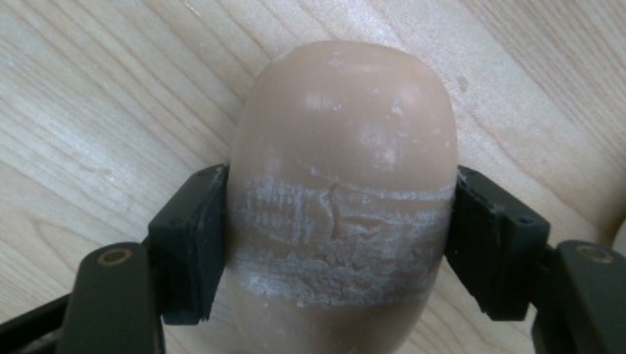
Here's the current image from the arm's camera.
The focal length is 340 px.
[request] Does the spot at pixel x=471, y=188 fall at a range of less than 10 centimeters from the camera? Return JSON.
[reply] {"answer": true}
